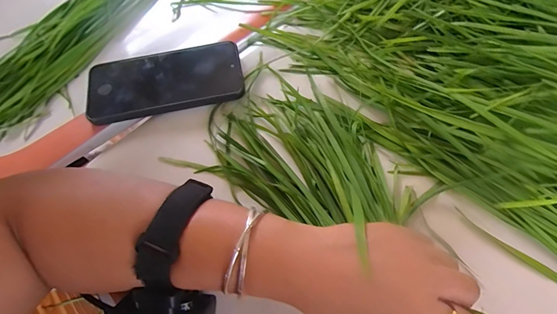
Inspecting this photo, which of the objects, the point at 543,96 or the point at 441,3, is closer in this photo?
the point at 543,96

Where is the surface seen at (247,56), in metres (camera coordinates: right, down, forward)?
(-0.037, -0.118, 0.405)

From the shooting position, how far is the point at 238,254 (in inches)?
8.42

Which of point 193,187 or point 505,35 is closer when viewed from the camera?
point 193,187

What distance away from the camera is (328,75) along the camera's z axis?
15.02 inches

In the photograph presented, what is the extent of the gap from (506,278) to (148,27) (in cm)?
46.8

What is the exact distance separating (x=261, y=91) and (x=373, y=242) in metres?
0.215

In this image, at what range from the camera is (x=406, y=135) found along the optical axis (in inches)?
13.08

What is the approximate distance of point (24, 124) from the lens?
353 millimetres

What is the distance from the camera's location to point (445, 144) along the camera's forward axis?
315 millimetres

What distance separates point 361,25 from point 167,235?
32.7cm

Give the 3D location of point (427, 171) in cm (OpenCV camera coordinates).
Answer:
(13.9, 1.4, 31.9)

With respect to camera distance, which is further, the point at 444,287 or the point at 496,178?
the point at 496,178

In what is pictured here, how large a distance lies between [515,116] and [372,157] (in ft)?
0.416

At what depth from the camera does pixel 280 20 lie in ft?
1.396

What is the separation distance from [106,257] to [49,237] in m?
0.038

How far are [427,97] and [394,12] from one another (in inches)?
4.96

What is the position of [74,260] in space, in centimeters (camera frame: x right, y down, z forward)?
(-13.3, 6.8, 22.2)

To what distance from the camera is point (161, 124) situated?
352 mm

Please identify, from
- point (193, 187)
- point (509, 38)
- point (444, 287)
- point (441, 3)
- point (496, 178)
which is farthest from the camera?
point (441, 3)

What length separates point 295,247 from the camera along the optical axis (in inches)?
8.66

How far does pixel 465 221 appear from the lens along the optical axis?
295 millimetres

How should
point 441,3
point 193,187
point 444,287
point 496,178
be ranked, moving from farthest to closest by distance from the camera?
point 441,3 → point 496,178 → point 193,187 → point 444,287
